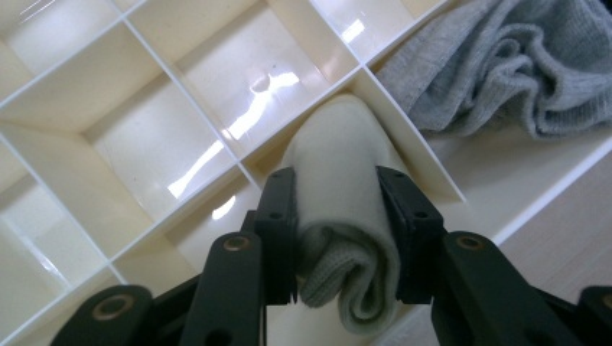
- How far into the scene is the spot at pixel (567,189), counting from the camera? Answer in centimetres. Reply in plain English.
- The spot at pixel (567,189) is at a depth of 17.2 cm.
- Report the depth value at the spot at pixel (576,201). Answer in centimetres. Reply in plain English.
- The distance from the camera to the spot at pixel (576,201) is 17.3 cm.
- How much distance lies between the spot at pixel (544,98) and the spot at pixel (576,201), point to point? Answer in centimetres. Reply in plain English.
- Going straight from the spot at pixel (544,98) to the spot at pixel (576,201) covers 11.9 cm.
